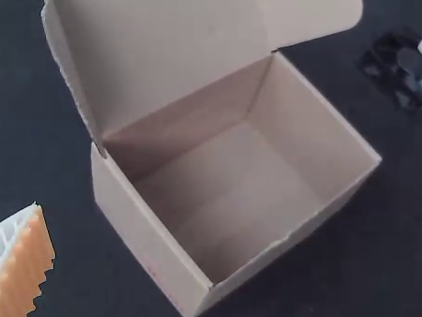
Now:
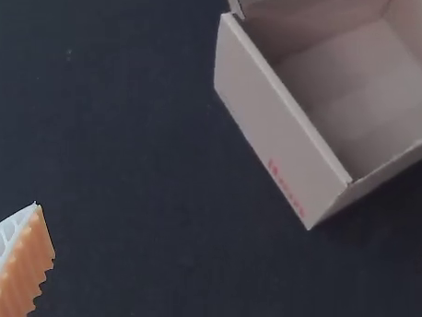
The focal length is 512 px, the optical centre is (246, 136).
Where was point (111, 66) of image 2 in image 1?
[4, 187]
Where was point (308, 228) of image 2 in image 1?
out of view
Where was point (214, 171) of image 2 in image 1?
[101, 279]
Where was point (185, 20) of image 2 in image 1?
[65, 139]
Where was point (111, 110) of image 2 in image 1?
hidden
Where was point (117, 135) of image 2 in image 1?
hidden
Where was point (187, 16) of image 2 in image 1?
[66, 135]
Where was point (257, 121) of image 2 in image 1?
[131, 234]
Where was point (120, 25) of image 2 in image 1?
[9, 146]
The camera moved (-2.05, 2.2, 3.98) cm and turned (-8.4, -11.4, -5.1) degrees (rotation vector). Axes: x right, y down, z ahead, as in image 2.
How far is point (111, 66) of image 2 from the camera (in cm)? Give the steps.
Match in image 1: (4, 187)
Lens distortion: too large to triangulate
Estimated depth ≈ 37.1 cm
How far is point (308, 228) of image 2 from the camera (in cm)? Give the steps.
Match in image 1: out of view, so can't triangulate
Estimated depth ≈ 32.9 cm
